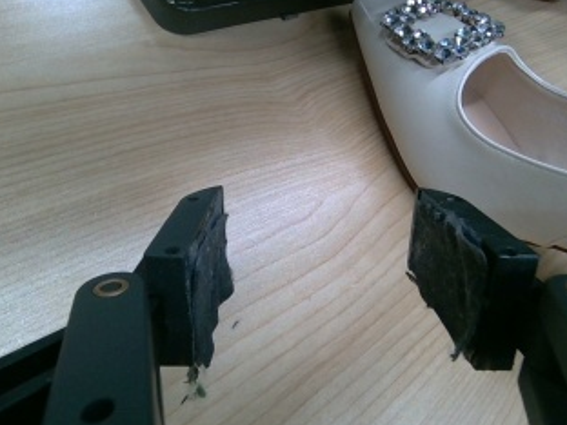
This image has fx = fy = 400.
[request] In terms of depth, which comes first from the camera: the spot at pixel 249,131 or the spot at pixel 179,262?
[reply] spot at pixel 179,262
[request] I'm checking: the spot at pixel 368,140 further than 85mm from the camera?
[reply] Yep
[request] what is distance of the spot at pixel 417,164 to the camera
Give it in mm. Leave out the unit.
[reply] 177
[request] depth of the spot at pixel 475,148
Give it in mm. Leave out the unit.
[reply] 158
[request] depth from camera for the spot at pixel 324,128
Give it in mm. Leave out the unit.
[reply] 183
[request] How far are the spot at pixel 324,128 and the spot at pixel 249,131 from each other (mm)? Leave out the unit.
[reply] 37
